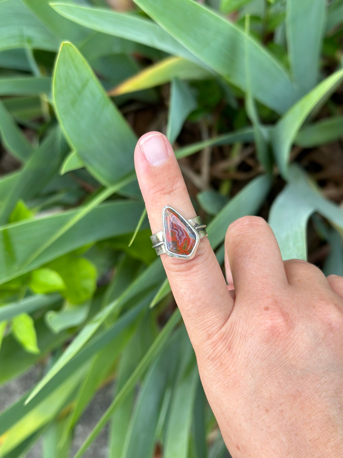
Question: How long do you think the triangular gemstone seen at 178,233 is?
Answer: approximately 1.8cm

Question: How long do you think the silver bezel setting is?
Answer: approximately 2.0cm

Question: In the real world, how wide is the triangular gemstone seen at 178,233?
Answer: approximately 1.1cm

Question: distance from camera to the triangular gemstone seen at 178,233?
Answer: approximately 15.3cm

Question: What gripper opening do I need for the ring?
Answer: approximately 1.9cm

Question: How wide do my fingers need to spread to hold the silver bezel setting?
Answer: approximately 1.2cm

